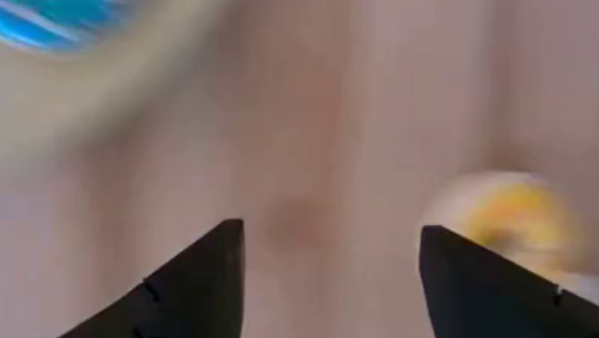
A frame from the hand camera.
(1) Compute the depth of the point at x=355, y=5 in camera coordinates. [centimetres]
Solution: About 16.5 cm.
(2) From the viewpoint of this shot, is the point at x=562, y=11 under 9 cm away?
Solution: No
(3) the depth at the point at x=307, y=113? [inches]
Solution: That's 6.7 in.
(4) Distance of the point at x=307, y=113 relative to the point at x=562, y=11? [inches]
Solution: Roughly 3.9 in in a straight line.
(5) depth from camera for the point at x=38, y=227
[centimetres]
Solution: Depth: 16.2 cm.
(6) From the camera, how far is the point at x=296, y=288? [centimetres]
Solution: Looks like 18.6 cm.
